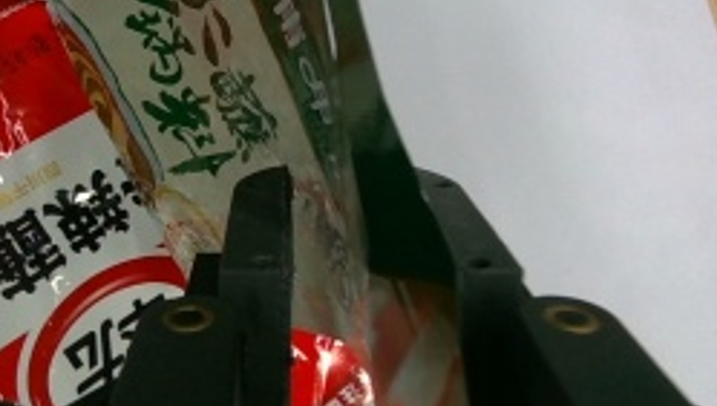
* **distance camera to point (453, 312):** 7.7 cm
* **direct distance point (715, 214)–point (614, 33):** 11.5 cm
* **point (459, 76) z distance from camera:** 31.3 cm
* **less depth (point (398, 10) vs point (695, 283)):** point (398, 10)
* **point (715, 214) camera range:** 36.8 cm
* **line length point (568, 73) to point (695, 283):** 13.1 cm
* **point (614, 33) distance from viewpoint:** 35.8 cm
